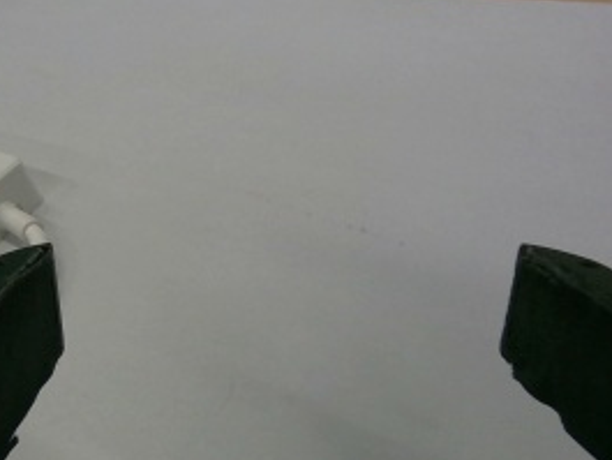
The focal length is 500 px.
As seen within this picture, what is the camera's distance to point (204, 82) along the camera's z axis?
0.285 m

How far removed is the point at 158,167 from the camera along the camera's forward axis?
0.751 ft

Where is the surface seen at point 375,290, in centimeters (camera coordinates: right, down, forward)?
(2.3, 2.1, 17.6)

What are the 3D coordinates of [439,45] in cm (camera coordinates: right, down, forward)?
(7.6, -10.7, 30.2)

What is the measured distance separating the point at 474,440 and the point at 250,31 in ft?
0.914

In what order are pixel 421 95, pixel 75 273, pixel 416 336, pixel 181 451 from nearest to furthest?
pixel 181 451, pixel 416 336, pixel 75 273, pixel 421 95

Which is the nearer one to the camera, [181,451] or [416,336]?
[181,451]

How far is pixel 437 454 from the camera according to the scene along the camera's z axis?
138 millimetres

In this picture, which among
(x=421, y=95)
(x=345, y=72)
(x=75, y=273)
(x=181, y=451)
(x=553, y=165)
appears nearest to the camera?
(x=181, y=451)

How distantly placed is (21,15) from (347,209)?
34.5 centimetres

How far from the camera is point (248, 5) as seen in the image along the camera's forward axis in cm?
36.2

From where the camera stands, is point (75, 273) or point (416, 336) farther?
point (75, 273)

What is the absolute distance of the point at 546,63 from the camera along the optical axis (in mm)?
280

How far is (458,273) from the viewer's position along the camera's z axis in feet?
0.593

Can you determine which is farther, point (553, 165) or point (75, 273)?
point (553, 165)

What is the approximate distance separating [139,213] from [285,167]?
0.220 feet

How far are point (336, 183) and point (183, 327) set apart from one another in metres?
0.090

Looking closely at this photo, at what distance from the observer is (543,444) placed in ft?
0.458

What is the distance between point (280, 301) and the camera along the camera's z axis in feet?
0.568

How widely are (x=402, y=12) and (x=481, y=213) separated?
19.1 centimetres

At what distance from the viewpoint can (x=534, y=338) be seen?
0.092 meters

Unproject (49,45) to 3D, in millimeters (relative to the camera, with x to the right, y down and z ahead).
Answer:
(-182, -132, 336)

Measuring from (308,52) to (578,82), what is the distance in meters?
0.141
